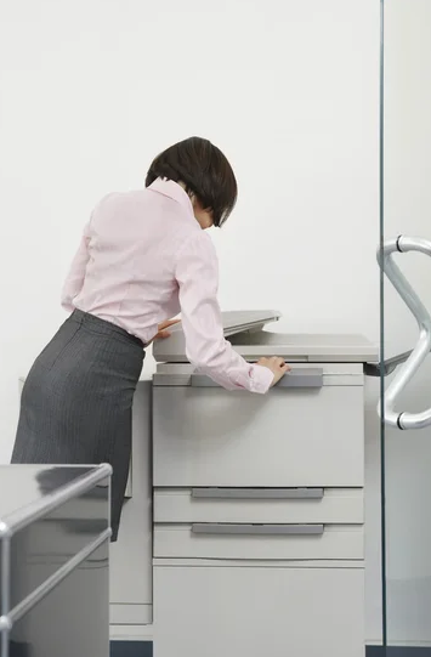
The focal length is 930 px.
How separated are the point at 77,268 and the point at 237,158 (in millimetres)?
777

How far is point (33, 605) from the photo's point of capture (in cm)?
77

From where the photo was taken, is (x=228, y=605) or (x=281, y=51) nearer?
(x=228, y=605)

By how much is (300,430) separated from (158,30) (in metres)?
1.36

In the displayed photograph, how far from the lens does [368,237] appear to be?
2711 millimetres

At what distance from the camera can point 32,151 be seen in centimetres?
281

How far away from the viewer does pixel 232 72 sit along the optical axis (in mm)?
2751

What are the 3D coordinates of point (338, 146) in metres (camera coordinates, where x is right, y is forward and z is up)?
(0.36, 2.73, 0.53)

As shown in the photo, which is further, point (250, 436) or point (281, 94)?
point (281, 94)

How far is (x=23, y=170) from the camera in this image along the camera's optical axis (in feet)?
9.22

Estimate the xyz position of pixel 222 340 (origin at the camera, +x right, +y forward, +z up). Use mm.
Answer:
(15, 1942, -25)

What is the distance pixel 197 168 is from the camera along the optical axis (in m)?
2.09

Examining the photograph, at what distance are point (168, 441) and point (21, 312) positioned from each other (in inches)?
35.9

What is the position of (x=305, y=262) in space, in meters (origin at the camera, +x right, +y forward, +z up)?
(0.26, 2.73, 0.19)

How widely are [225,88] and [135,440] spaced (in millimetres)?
1152

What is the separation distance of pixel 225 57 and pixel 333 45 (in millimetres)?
317

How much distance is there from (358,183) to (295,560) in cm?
117

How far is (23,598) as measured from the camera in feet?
2.44

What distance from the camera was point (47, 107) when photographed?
281cm

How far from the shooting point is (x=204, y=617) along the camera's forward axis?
2086 millimetres

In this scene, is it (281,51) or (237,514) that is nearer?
(237,514)
